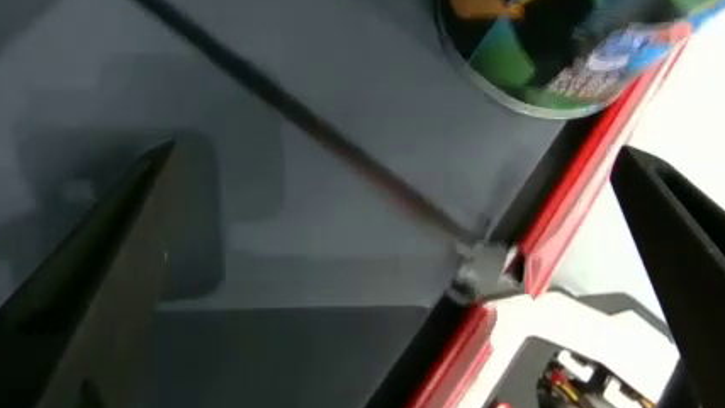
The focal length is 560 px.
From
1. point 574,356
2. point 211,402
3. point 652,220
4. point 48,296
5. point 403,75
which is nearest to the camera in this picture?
point 48,296

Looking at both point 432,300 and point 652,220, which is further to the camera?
point 432,300

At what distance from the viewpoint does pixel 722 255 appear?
0.312 feet

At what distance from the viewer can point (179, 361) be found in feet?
0.456

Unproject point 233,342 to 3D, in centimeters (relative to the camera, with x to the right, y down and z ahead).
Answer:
(-3.2, 3.5, 14.2)

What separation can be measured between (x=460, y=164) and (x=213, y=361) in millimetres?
85

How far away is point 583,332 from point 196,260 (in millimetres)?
925

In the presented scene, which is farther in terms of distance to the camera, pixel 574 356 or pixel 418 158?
pixel 574 356

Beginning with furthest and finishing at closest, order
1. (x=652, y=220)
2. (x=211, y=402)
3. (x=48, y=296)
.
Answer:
1. (x=211, y=402)
2. (x=652, y=220)
3. (x=48, y=296)

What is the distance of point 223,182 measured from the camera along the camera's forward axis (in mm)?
151

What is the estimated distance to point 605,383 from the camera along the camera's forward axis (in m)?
0.959

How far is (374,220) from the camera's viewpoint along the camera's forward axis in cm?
15.4

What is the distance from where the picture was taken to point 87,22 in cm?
15.6

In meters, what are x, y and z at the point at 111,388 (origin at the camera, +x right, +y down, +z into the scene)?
(-0.041, 0.030, 0.091)

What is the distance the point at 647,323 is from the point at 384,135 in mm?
982

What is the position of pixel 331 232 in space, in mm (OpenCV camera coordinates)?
(-8, 8, 152)

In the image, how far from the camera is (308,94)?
0.526 ft

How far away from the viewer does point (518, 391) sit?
902 millimetres

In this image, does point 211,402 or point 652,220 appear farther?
point 211,402

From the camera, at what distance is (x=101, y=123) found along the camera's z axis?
150 mm

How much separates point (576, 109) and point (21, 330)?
5.86 inches

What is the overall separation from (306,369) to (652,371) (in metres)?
1.003

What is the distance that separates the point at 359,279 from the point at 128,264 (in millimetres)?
66
